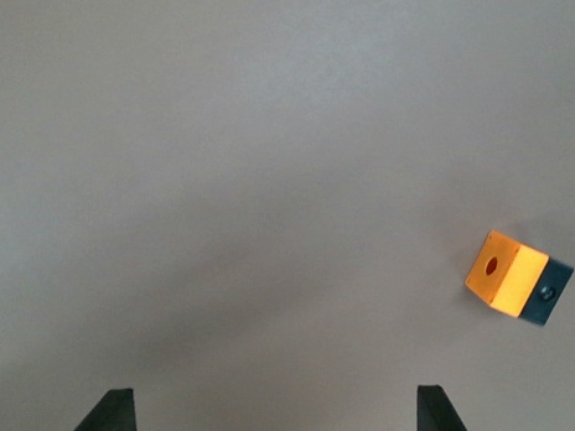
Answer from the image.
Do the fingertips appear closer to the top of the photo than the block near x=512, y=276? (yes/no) No.
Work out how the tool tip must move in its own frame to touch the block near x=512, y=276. Right 220 millimetres, down 35 millimetres, forward 315 millimetres.
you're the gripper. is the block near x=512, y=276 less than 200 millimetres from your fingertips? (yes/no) No.
